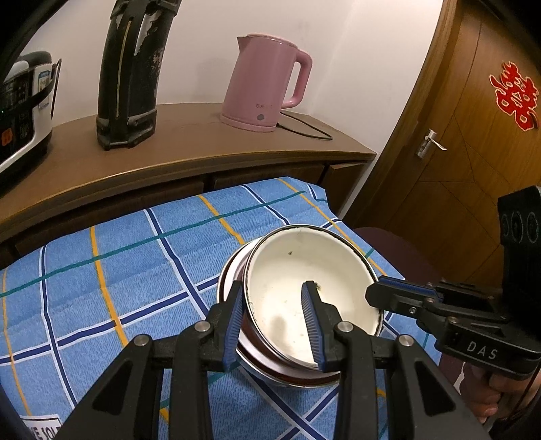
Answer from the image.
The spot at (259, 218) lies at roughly 285 mm from the camera.
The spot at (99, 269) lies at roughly 155 mm from the camera.
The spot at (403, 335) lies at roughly 66 mm from the camera.
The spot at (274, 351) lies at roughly 100 mm from the camera.
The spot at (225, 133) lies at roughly 373 mm from the camera.
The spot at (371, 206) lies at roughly 882 mm from the camera.
